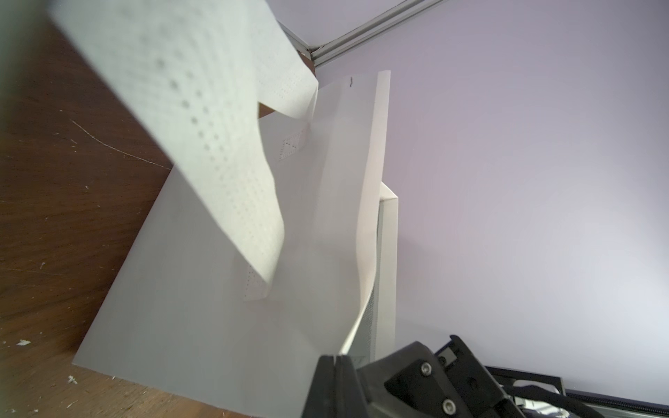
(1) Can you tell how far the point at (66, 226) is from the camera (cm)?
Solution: ~22.6 centimeters
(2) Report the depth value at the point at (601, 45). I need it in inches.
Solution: ~17.7 inches
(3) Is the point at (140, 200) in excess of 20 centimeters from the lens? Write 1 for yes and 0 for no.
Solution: 1
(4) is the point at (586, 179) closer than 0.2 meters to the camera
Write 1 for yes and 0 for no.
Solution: 0
